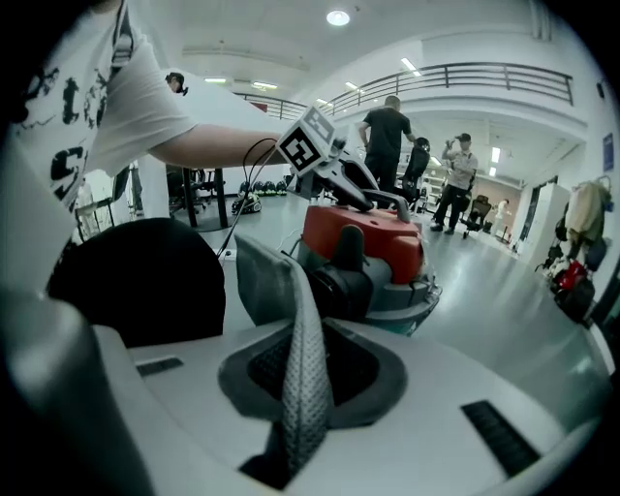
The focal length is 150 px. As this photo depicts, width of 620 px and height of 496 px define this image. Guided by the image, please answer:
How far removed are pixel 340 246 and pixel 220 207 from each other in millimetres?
1573

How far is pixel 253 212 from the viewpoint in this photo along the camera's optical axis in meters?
2.011

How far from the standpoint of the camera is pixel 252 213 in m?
1.994

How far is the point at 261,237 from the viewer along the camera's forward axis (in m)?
1.223

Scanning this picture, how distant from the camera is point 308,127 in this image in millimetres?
164

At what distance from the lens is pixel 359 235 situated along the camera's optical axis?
0.468 ft

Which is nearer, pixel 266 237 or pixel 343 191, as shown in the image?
pixel 343 191

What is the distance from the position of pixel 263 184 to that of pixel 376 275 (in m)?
4.403

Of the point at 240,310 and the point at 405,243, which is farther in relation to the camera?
the point at 240,310

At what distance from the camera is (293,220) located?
70.99 inches

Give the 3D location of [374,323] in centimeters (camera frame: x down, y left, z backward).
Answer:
(10.3, -7.8, -17.5)

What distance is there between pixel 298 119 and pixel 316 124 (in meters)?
0.032

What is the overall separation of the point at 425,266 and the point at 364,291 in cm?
13.8

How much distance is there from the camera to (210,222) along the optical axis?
4.963 feet

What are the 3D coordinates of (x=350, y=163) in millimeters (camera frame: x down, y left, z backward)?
(-162, -66, -259)

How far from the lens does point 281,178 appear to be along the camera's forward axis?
13.867 ft

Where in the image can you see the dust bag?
[265,281]

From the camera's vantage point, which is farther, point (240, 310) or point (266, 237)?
point (266, 237)
